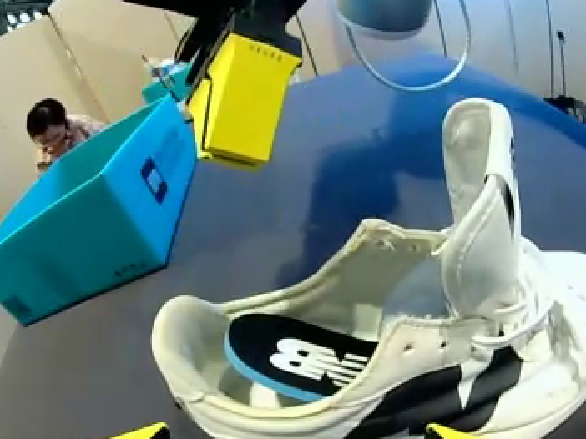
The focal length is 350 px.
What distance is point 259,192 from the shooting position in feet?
1.547

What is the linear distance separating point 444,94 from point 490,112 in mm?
572

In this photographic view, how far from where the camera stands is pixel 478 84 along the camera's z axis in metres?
0.611

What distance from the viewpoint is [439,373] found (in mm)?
128

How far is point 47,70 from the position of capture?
204.4cm

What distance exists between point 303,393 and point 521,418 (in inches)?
4.58

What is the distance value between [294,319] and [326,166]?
32.2 cm

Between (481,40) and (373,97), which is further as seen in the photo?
(481,40)

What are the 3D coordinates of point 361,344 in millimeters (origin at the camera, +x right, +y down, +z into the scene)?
(37, 67, 179)

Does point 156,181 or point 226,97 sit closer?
point 226,97

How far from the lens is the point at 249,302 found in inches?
7.01

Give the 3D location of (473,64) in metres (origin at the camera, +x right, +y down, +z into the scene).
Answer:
(1.105, -1.049, 1.888)

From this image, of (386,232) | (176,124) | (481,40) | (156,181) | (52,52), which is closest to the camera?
(386,232)

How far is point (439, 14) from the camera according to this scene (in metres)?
1.726

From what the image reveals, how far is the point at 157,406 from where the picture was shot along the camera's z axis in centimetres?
24.6

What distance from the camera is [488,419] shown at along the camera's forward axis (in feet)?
0.440

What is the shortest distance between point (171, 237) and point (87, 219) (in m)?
0.119
